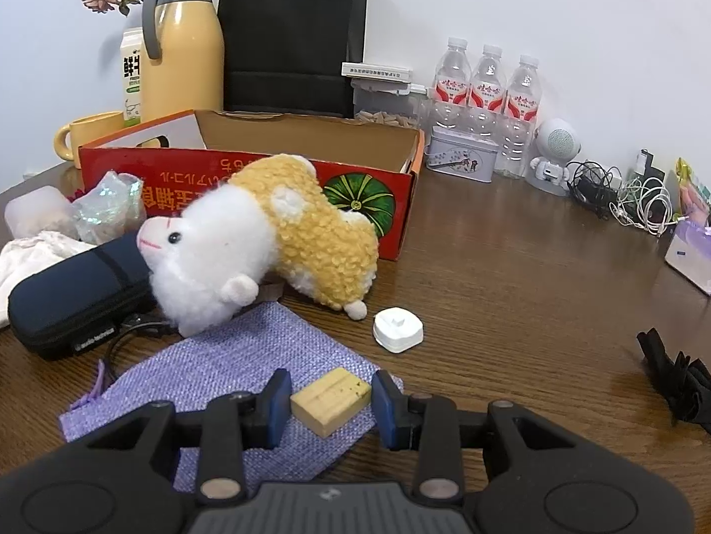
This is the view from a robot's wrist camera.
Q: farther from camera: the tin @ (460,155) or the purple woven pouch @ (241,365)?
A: the tin
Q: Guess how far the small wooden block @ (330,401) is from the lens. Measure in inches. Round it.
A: about 6in
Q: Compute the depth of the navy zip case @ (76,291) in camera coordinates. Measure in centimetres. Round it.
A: about 18cm
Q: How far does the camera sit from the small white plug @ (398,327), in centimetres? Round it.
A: about 20cm
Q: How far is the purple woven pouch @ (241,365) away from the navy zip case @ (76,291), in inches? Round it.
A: about 4in
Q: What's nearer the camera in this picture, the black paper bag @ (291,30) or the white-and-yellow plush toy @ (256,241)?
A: the white-and-yellow plush toy
